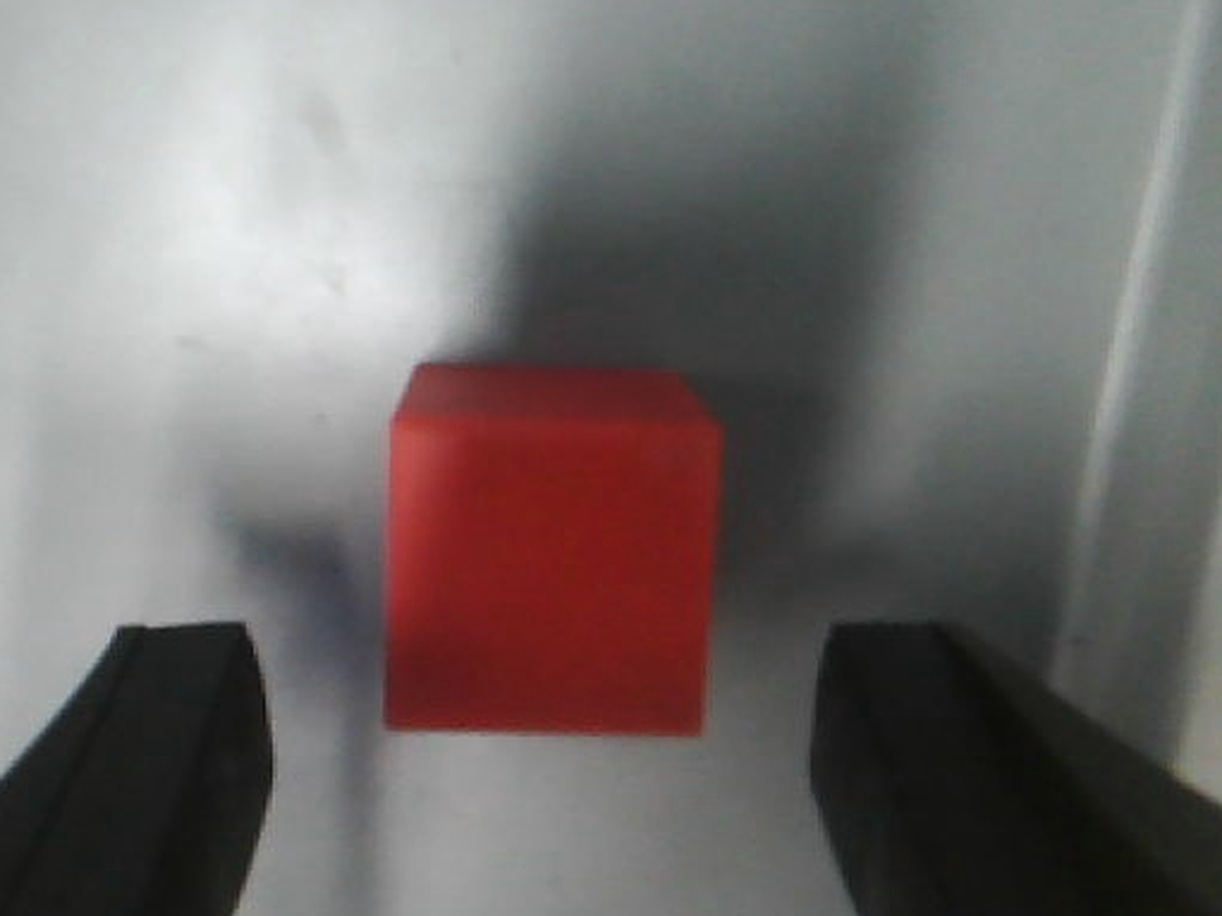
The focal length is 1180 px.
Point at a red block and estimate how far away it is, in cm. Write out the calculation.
Location: (551, 491)
Endpoints: (388, 546), (713, 554)
Span in pixels = sqrt((713 - 388)^2 + (554 - 546)^2) = 325 px
True span ≈ 3.6 cm
Distance from the camera = focal length * true span / span in pixels = 1180 * 3.6 / 325 = 13.1 cm
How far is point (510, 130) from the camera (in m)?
0.155
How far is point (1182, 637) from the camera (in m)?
0.164
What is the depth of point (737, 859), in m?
0.175
